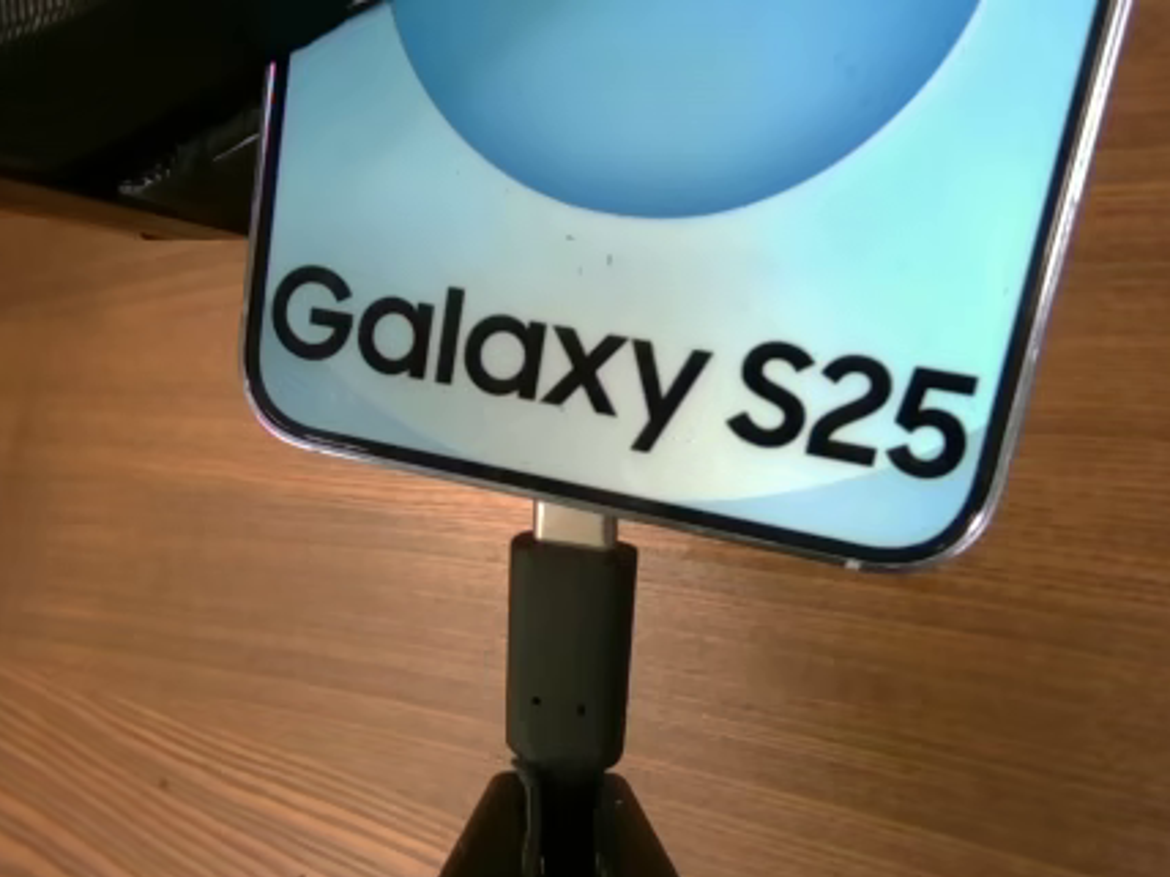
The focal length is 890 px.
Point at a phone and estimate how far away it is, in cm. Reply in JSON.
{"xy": [660, 233], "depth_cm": 7.7}
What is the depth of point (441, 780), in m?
0.37
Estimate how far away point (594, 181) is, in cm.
7.8
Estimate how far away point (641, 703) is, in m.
0.34
